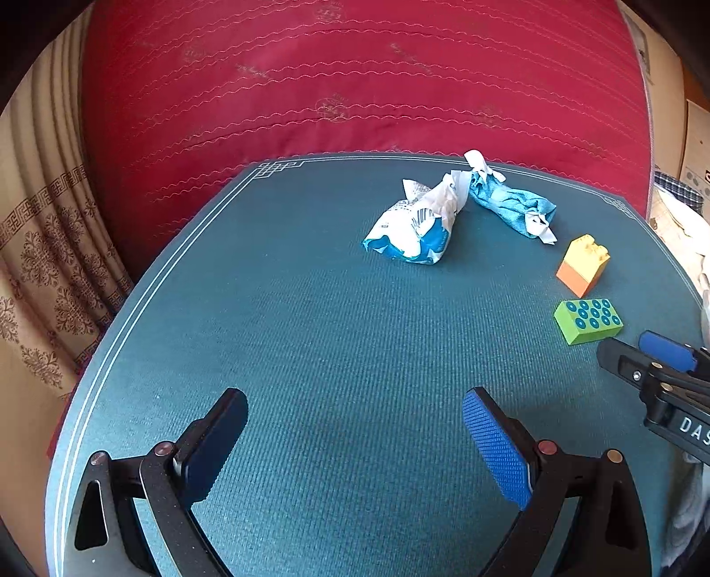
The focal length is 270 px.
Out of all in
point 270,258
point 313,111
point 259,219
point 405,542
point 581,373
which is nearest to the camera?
point 405,542

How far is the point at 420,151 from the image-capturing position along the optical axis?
0.463m

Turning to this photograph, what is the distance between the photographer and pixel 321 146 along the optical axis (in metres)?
0.475

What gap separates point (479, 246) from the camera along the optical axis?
0.723 feet

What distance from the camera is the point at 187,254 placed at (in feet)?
0.806

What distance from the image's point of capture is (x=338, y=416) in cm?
13.3

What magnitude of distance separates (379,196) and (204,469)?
0.295 m

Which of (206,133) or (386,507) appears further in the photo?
(206,133)

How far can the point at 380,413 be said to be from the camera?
0.437 feet

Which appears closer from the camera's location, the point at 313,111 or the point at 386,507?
the point at 386,507

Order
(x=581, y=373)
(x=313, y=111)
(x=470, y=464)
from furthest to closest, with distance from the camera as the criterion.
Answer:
(x=313, y=111)
(x=581, y=373)
(x=470, y=464)

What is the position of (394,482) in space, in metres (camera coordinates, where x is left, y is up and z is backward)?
(-0.017, -0.079, -0.109)

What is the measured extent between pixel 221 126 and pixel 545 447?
0.657m

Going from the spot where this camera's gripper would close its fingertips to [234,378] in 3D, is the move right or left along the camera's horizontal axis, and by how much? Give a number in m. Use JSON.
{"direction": "left", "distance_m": 0.074}

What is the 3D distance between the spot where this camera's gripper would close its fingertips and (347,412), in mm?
18

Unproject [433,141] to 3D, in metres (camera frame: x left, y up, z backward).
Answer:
(-0.153, 0.338, -0.451)

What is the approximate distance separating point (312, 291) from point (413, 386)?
0.099 m

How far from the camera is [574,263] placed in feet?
0.548

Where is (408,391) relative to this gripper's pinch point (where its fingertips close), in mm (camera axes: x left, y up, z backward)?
(-28, -7, -10)

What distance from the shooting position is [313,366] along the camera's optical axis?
15.5 centimetres

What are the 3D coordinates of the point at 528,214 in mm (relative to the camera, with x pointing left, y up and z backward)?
(-156, 89, -202)

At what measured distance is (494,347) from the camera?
6.05 inches

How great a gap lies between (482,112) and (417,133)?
0.152m

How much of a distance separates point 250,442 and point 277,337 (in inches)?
2.73

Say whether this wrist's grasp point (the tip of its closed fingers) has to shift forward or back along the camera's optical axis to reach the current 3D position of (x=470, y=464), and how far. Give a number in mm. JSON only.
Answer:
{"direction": "back", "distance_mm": 21}

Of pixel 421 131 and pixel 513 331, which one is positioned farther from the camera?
pixel 421 131

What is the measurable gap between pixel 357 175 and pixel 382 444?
32.9cm
